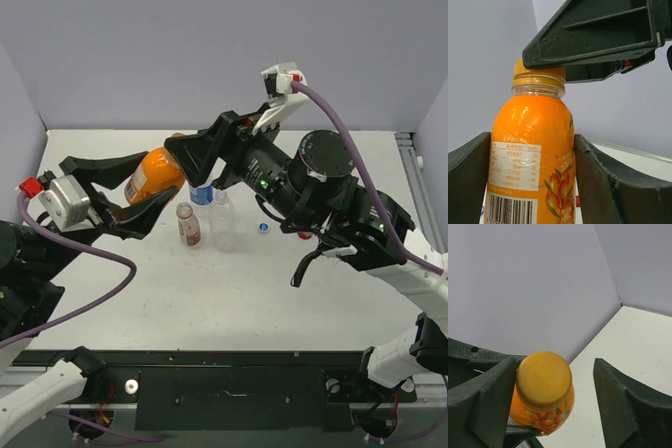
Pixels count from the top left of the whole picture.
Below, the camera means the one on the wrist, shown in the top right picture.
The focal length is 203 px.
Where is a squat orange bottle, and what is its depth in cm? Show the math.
Pixel: (529, 126)
Edges: (491, 141), (573, 142)
Size in the image = √((573 - 491)² + (142 - 141)²) = 82 px
Real size ≈ 5.2 cm
Depth = focal length · real size / size in the image = 203 · 5.2 / 82 = 12.9 cm
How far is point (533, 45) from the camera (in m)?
0.128
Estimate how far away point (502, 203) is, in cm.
11.4
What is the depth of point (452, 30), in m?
0.656
